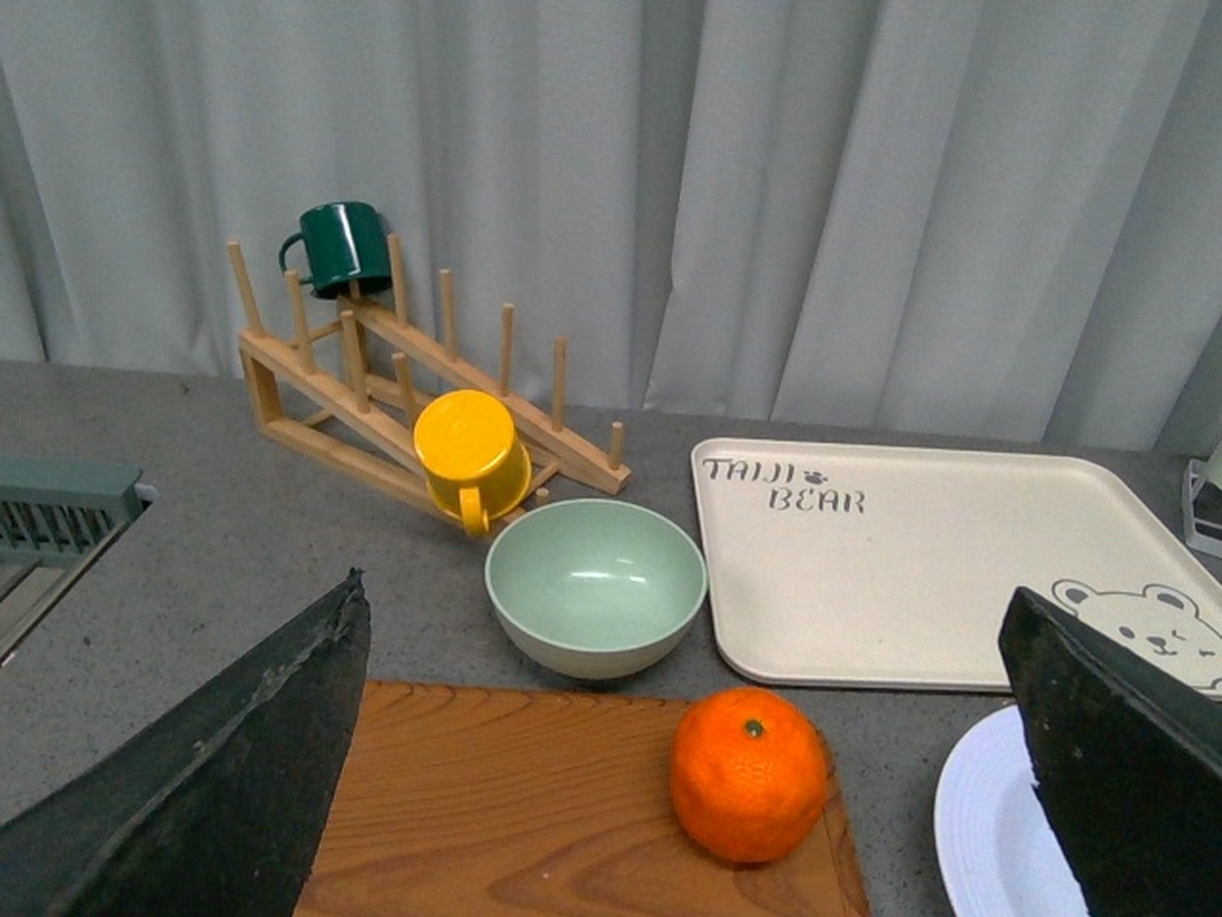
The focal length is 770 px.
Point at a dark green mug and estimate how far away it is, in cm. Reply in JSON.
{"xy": [342, 247], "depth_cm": 65.1}
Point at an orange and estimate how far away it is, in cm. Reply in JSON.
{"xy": [749, 772], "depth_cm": 33.2}
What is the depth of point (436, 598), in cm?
51.4
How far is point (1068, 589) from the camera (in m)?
0.561
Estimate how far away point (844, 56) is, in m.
0.585
